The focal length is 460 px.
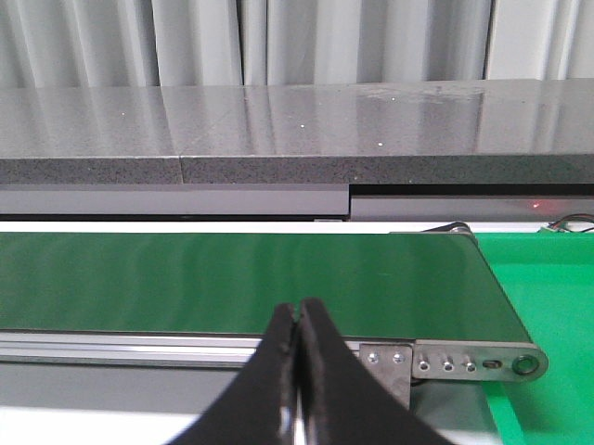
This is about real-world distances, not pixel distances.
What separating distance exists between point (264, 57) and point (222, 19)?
0.438 feet

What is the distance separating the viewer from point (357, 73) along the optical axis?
45.13 inches

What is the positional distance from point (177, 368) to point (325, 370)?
287 mm

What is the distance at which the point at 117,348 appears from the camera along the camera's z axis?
312 mm

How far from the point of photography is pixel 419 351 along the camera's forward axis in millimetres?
290

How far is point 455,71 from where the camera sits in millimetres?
1146

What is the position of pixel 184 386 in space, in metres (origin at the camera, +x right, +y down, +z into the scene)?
(-0.085, 0.136, 0.358)

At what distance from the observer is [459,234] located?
0.424m

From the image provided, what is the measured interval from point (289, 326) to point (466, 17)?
46.07 inches

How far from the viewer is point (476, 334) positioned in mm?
295

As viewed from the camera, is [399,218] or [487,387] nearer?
[487,387]

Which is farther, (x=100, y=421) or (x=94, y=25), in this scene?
(x=94, y=25)

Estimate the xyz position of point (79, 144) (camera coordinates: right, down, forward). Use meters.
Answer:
(-0.312, -0.098, 0.670)

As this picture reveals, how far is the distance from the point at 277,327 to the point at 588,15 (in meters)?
1.248

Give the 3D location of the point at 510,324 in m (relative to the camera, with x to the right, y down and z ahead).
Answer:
(0.143, 0.074, 0.303)

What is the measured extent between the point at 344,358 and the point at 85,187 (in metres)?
0.631

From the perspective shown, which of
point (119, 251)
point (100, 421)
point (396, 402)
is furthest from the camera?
point (119, 251)

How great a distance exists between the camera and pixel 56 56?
1223mm

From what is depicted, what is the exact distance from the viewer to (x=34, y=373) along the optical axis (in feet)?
1.235

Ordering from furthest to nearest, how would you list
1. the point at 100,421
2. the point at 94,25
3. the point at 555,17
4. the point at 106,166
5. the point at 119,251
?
the point at 94,25 > the point at 555,17 > the point at 106,166 > the point at 119,251 > the point at 100,421

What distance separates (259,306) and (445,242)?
183mm

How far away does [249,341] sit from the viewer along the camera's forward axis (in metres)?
0.303

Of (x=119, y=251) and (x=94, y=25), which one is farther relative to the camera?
(x=94, y=25)
